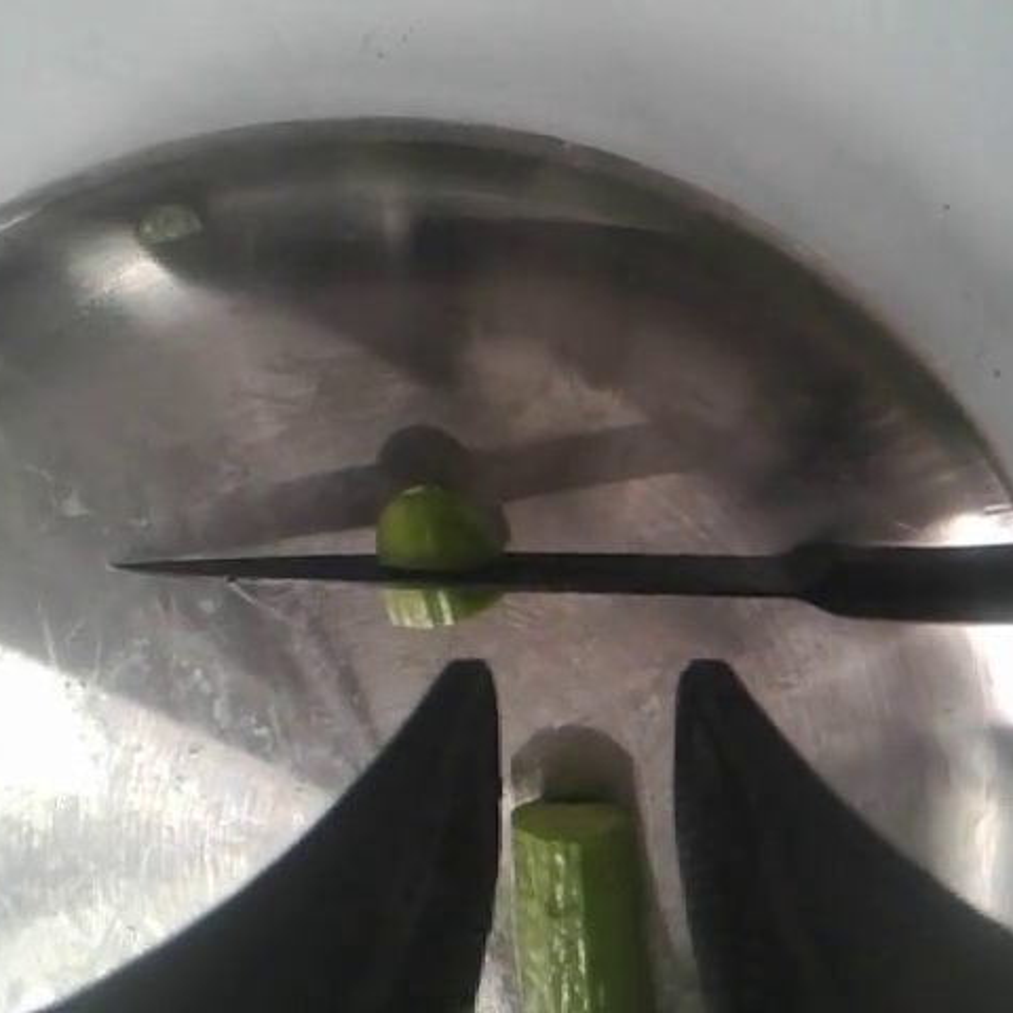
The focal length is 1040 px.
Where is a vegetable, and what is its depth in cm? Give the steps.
Position in the image: (575, 849)
Opposite edges: (515, 912), (639, 903)
Apparent size = sqrt((639 - 515)^2 + (912 - 903)^2) = 124 px
Actual size: about 2.2 cm
Depth = focal length * actual size / apparent size = 1040 * 2.2 / 124 = 18.5 cm
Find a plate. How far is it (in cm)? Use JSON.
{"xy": [224, 338], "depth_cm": 18.6}
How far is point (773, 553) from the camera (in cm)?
19.9
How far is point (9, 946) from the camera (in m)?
0.179
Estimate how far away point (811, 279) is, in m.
0.201
